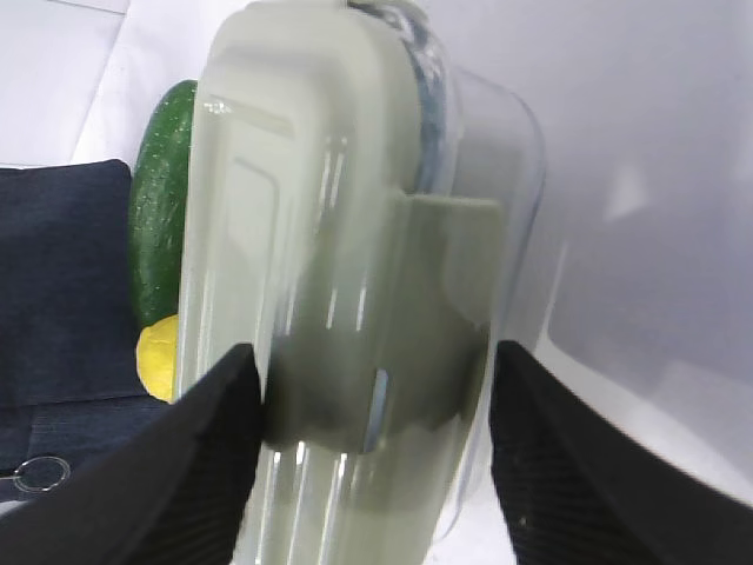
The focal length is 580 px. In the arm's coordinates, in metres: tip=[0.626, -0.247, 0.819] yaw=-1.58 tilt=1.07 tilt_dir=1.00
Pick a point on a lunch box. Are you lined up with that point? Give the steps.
Lunch box: at (341, 294)
Spot straight below the gripper: (373, 381)
Error right in the picture ≈ 0.019 m (measured parallel to the ground, though from here the point appears left of the landing spot)
Error up in the picture ≈ 0.018 m
Picture right, in the arm's axes = (cos(yaw), sin(yaw)) = (cos(-1.58), sin(-1.58)) = (-0.009, -1.000)
Picture up, in the arm's axes = (-sin(yaw), cos(yaw)) = (1.000, -0.009)
Move = error right × picture right + error up × picture up = 0.019 × (-0.009, -1.000) + 0.018 × (1.000, -0.009) = (0.018, -0.019) m
New position = tip + move = (0.626, -0.247) + (0.018, -0.019) = (0.644, -0.266) m
Distance to move = √(0.018² + (-0.019)²) = 0.026 m
Lined up (within 0.02 m)? 0.026 ≥ 0.02, so no
